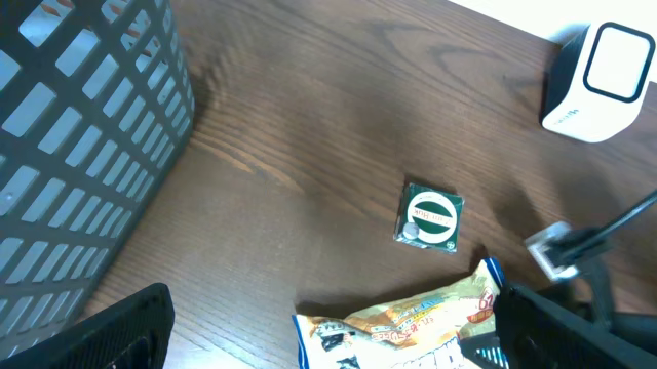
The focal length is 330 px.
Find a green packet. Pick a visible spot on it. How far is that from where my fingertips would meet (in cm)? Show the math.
Where the fingertips would meet: at (328, 303), depth ≈ 9.5 cm
Green packet: at (429, 206), depth ≈ 36.0 cm
Forward = object depth − fingertip depth = 36.0 − 9.5 = 26.5 cm
Right of the fingertips ≈ 10.7 cm
Down from the fingertips ≈ -1.1 cm
Total distance = √(forward² + right² + down²) = √(26.5² + 10.7² + (-1.1)²) = 28.6 cm
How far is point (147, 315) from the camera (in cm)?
8.6
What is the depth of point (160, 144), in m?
0.295
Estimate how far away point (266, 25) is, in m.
0.437
